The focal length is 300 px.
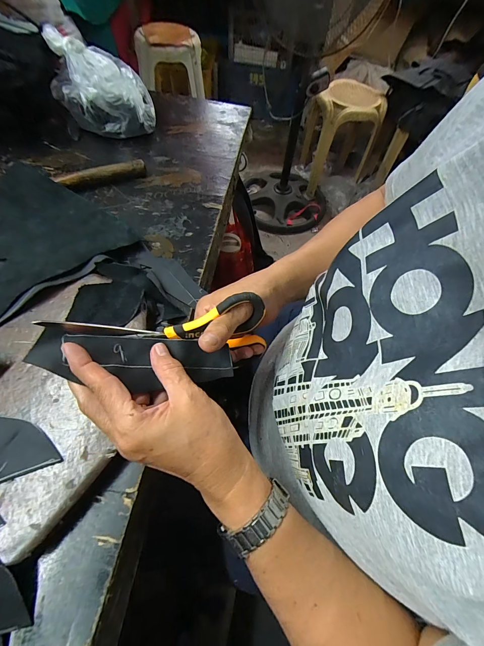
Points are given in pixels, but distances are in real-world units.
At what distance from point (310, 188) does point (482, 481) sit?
1672 mm

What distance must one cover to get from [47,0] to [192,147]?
5.923 feet

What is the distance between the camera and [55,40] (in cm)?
48.5

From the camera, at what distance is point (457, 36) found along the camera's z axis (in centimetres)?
130.1

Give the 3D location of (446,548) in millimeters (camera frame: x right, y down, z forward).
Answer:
(89, 98, 129)

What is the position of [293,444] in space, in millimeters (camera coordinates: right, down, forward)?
(43, 102, 247)

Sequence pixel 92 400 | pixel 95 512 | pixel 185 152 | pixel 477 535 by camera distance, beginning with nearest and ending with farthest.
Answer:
pixel 477 535
pixel 92 400
pixel 95 512
pixel 185 152

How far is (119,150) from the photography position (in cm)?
53.1

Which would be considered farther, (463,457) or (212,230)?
(212,230)

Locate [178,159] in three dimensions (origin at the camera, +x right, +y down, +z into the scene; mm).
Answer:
(-112, -288, 520)

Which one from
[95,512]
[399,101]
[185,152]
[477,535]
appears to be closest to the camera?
[477,535]

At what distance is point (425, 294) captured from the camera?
177 mm

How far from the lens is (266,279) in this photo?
0.981 ft

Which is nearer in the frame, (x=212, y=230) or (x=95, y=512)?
(x=95, y=512)

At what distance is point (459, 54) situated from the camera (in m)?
1.352

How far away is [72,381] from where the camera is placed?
22.2cm

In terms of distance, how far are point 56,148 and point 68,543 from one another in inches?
23.14

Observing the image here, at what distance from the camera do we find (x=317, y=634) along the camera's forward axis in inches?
7.48

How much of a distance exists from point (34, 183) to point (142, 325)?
0.882 feet

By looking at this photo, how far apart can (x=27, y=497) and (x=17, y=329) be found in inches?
6.55

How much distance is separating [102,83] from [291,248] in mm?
1082

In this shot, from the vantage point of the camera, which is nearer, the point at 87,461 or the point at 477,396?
the point at 477,396

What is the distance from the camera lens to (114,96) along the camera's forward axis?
47.7 cm
